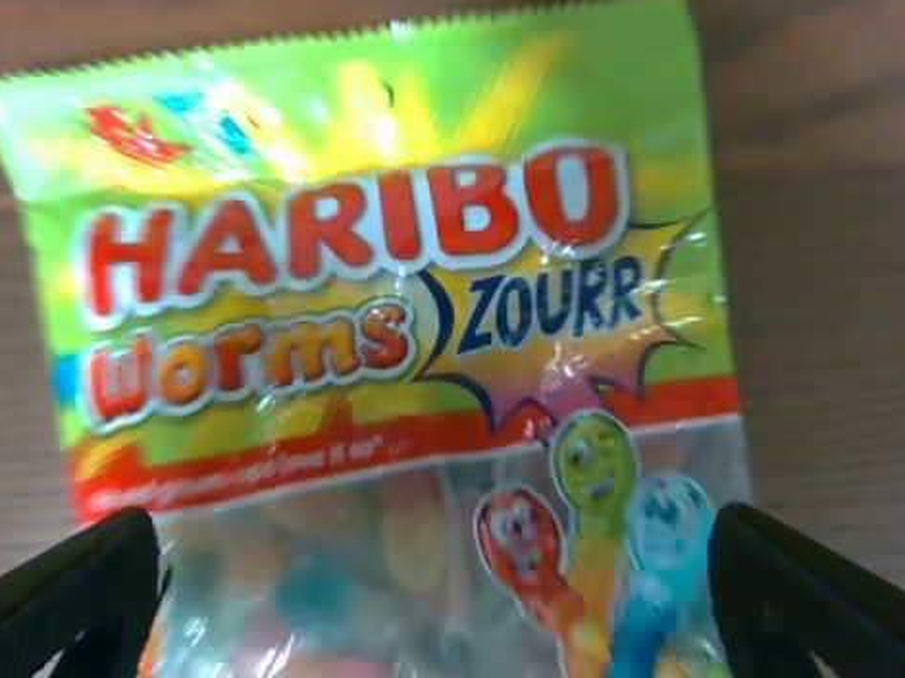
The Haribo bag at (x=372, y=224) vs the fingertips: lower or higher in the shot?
Higher.
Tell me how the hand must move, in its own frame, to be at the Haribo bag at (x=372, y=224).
Left: 0.010 metres / up: 0.039 metres / forward: 0.045 metres.
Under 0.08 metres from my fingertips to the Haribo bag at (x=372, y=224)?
Yes.
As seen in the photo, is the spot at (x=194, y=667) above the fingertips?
No.
